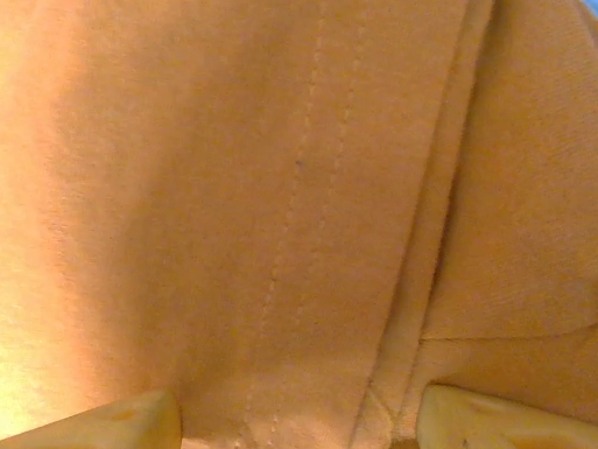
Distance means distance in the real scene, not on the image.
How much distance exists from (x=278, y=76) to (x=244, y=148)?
0.01 m

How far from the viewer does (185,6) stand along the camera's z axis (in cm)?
8.6

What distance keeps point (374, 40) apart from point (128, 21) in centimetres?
4.7

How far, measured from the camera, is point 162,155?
0.09m

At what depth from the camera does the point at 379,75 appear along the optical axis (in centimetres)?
8.3

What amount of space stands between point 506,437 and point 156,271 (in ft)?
0.23

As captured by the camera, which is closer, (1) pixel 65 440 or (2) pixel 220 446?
(1) pixel 65 440

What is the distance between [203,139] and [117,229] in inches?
0.99

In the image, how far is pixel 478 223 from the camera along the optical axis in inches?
3.40

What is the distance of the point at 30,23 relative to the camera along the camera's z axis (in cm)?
9.0

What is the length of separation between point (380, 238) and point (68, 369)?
7.1 cm

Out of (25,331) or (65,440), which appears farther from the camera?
(25,331)

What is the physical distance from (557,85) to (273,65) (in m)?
0.05

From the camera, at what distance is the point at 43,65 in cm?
9.0

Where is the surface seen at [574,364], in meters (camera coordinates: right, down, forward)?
(0.051, 0.026, 0.084)

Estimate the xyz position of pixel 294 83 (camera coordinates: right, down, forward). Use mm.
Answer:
(-1, -26, 85)

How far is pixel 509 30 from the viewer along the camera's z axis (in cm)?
8.1

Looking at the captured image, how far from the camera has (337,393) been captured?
89mm

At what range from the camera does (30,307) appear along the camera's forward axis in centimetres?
9.4

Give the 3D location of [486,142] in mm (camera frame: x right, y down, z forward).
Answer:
(35, -15, 85)
